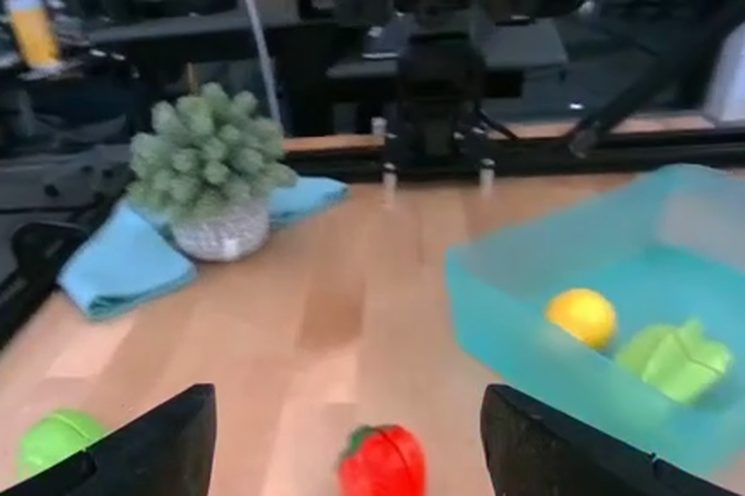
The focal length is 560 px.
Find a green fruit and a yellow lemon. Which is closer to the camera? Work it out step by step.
Green fruit: pixel (67, 430), depth: about 31.0 cm
Yellow lemon: pixel (580, 310), depth: about 35.0 cm
Compare the depths: 31.0 < 35.0
Answer: green fruit
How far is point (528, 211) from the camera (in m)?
0.55
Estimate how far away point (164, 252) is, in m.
0.53
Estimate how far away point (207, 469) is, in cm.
9.9
